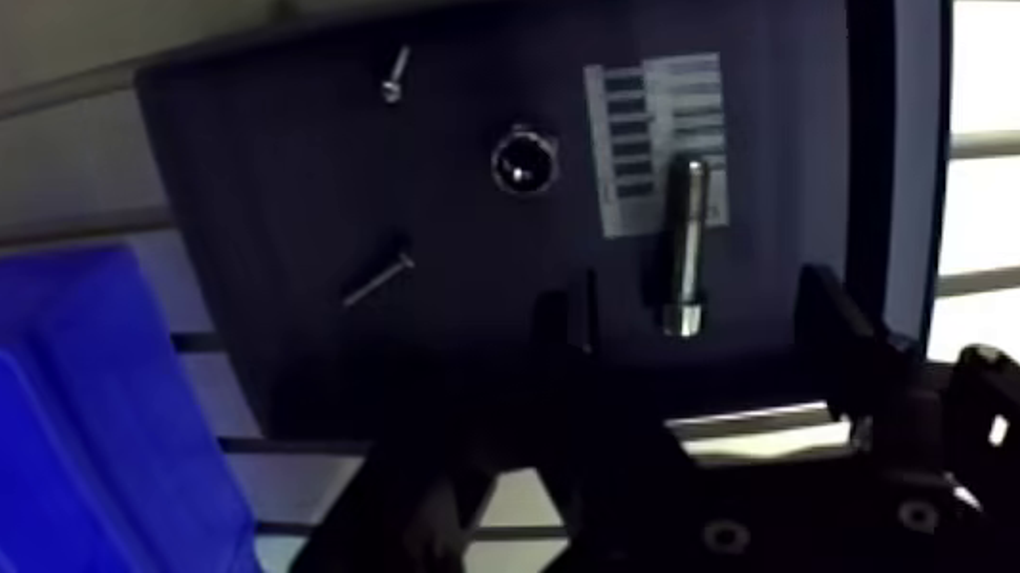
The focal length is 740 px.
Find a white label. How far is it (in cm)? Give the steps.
Pixel: (654, 138)
Endpoints: (592, 153), (725, 137)
Size in pixels = √((725 − 592)² + (153 − 137)²) = 134 px
Actual size ≈ 3.6 cm
Depth = focal length × actual size / size in pixels = 740 × 3.6 / 134 = 19.9 cm
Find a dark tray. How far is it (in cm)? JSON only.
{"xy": [300, 161], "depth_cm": 20.1}
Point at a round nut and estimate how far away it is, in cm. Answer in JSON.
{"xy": [526, 161], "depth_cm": 19.4}
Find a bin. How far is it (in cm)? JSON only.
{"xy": [54, 411], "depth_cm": 16.9}
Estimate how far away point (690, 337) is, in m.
0.224
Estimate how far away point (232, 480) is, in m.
0.265
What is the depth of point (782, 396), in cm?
21.1
